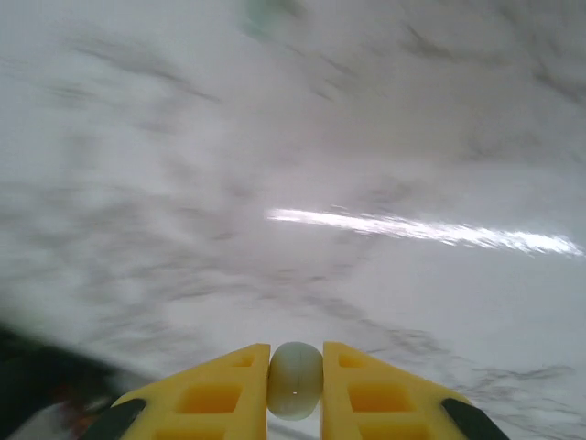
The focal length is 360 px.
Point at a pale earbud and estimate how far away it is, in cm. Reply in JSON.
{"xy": [295, 384], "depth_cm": 8.3}
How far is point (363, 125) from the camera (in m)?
0.142
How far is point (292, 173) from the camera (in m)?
0.163
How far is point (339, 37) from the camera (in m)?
0.132
